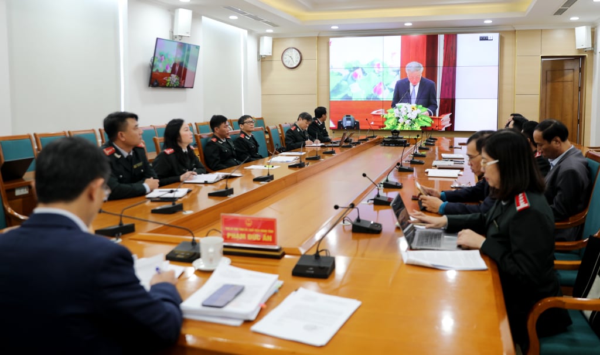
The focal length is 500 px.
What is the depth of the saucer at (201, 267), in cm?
163.7
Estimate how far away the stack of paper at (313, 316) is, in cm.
126.3
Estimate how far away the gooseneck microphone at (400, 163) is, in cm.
402.0
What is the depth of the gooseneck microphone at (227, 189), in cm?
284.8
